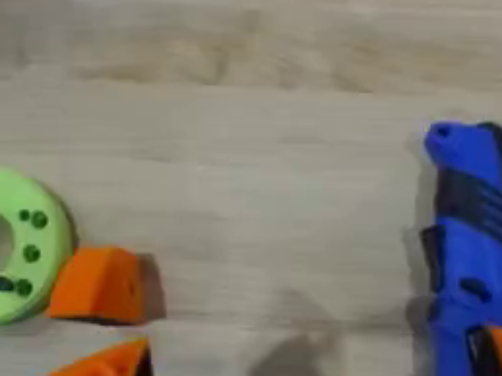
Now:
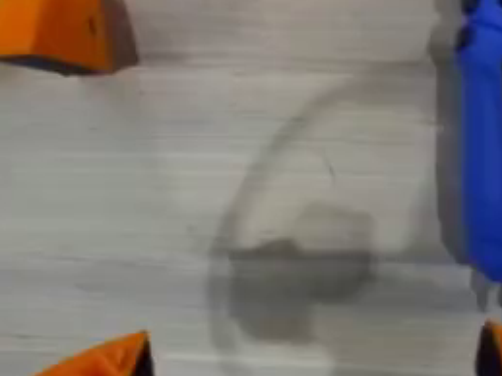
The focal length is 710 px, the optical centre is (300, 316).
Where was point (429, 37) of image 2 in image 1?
[406, 307]
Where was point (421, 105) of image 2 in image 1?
[400, 359]
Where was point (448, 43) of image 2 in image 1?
[422, 313]
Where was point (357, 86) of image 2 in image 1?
[347, 343]
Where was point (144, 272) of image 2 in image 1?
out of view
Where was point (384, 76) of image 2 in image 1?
[369, 336]
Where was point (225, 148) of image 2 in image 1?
out of view
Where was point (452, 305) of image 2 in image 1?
out of view
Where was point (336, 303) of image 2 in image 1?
out of view
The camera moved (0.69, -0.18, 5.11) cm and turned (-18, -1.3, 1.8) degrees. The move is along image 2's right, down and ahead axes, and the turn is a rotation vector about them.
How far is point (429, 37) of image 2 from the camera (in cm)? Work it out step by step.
Match in image 1: (406, 307)
Lens distortion: small
Corrected for the turn = (406, 307) rotated by (18, 1.3, -1.8) degrees = (425, 71)
Parallax in y = 71 − 37 = 34 px
Pixels from centre = 71 − 316 = -245 px
Depth = (focal length × move down − pixels from centre × move ahead) / parallax = (710 × (-0.18) − (-245) × 5.11) / 34 = (-127.8 − (-1251.95)) / 34 = 1124.15 / 34 = 33.1 cm
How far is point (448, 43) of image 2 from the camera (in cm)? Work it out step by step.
Match in image 1: (422, 313)
Lens distortion: small
Corrected for the turn = (422, 313) rotated by (18, 1.3, -1.8) degrees = (442, 77)
Parallax in y = 77 − 43 = 34 px
Pixels from centre = 77 − 316 = -239 px
Depth = (focal length × move down − pixels from centre × move ahead) / parallax = (710 × (-0.18) − (-239) × 5.11) / 34 = (-127.8 − (-1221.29)) / 34 = 1093.49 / 34 = 32.2 cm
